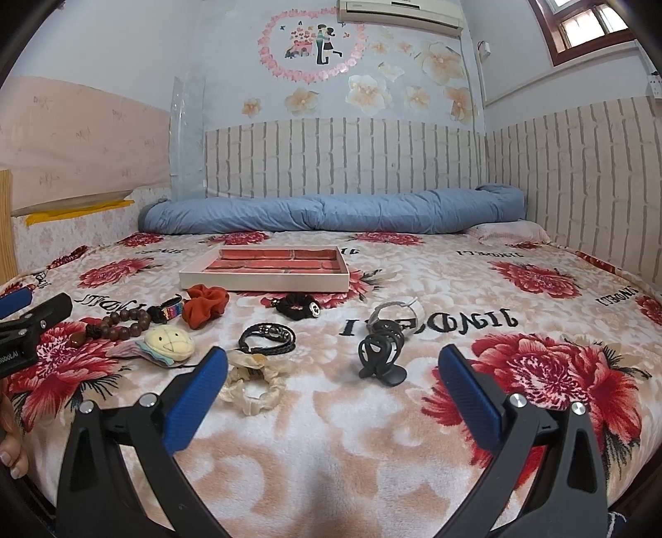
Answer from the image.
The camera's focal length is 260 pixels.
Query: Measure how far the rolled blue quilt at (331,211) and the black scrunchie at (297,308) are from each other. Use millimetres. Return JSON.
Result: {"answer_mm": 752}
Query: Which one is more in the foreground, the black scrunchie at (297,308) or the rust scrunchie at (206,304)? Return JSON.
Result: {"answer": "rust scrunchie"}
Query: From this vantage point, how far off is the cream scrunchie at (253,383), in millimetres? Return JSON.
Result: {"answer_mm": 207}
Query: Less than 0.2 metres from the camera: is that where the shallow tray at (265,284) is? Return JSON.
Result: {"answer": false}
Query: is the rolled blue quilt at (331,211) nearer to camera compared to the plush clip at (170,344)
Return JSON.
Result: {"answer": false}
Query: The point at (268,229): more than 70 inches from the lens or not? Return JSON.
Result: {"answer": false}
